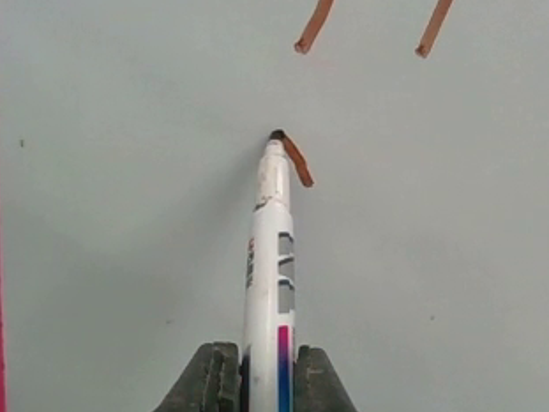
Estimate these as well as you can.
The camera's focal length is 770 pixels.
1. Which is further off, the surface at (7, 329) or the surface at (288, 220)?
surface at (7, 329)
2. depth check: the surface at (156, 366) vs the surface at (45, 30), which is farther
surface at (156, 366)
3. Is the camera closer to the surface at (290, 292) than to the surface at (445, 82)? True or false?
True
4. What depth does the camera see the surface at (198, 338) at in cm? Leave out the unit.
23.2
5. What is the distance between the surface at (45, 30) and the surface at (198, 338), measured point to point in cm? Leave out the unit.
9.9
